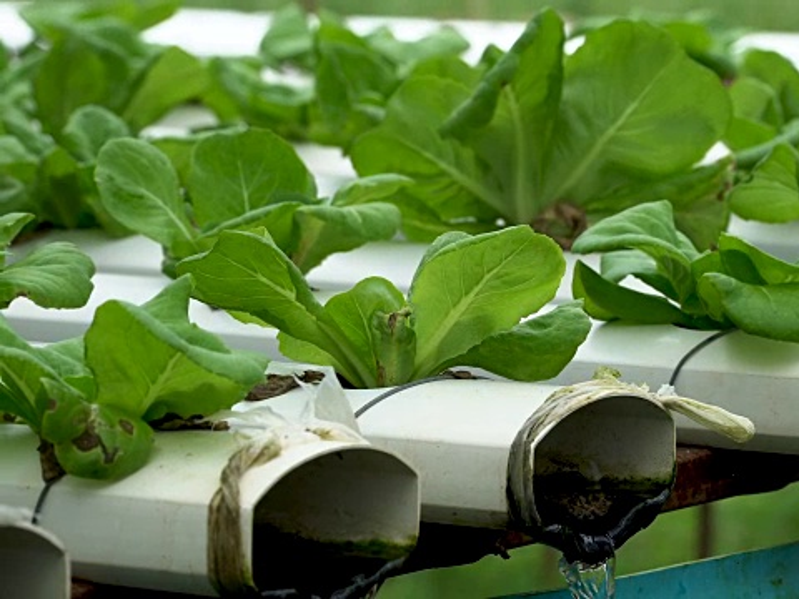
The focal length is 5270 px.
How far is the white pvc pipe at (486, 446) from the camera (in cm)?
283.9
